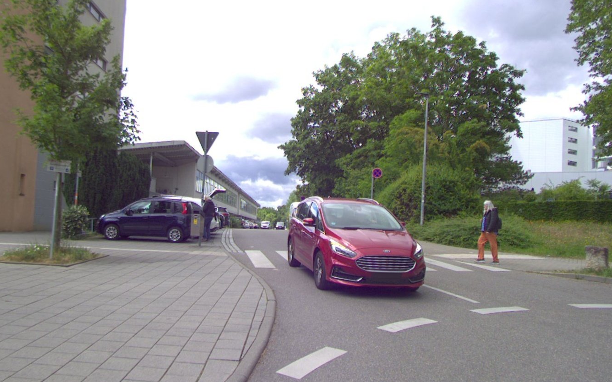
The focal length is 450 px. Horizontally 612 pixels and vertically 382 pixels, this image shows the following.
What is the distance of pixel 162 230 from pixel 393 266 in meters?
10.4

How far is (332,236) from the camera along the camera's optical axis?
26.4 ft

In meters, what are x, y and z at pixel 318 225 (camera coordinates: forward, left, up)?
(8.86, -0.22, -0.64)

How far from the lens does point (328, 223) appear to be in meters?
8.40

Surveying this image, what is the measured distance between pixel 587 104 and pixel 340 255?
2293 cm

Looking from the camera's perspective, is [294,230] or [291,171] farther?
[291,171]

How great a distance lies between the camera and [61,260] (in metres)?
9.12

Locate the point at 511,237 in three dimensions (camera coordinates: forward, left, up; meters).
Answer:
(17.18, -7.30, -1.63)

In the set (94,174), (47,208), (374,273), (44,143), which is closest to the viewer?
(374,273)

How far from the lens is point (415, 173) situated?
22.5 metres

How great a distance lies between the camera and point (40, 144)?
934 cm

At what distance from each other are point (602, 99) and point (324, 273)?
73.0ft

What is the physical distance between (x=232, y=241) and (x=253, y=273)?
26.7 ft

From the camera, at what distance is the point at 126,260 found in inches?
383

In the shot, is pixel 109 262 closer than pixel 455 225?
Yes

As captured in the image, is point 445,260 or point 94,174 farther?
point 94,174

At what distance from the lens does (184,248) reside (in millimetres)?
13051

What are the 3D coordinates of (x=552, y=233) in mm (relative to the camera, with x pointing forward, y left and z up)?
(18599, -9360, -1574)

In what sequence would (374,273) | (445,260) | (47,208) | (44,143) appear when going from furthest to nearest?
(47,208)
(445,260)
(44,143)
(374,273)

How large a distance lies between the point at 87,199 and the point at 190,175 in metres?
34.7

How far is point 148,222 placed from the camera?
15540 mm

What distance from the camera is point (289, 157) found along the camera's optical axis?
136 ft

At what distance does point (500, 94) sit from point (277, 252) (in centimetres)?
2857
